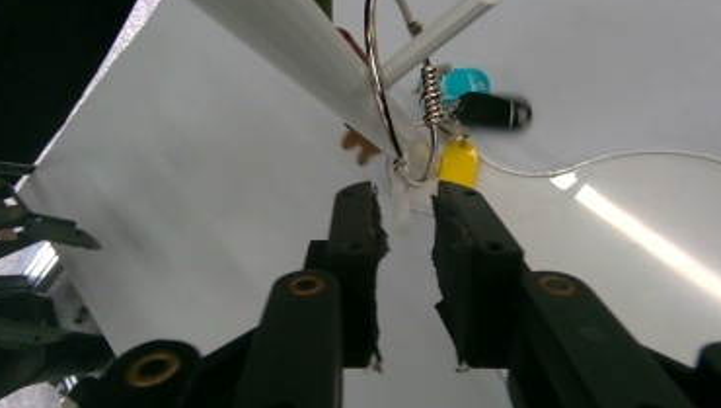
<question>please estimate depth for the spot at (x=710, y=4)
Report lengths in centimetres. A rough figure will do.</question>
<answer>around 23 centimetres</answer>
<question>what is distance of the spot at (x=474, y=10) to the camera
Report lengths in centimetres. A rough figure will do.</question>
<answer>around 11 centimetres</answer>
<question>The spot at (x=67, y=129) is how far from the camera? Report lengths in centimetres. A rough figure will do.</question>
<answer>around 42 centimetres</answer>
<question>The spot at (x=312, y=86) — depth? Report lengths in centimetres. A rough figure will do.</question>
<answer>around 13 centimetres</answer>
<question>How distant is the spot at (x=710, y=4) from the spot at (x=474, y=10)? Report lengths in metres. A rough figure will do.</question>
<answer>around 0.21 metres</answer>
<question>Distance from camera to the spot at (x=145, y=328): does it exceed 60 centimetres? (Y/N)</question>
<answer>N</answer>
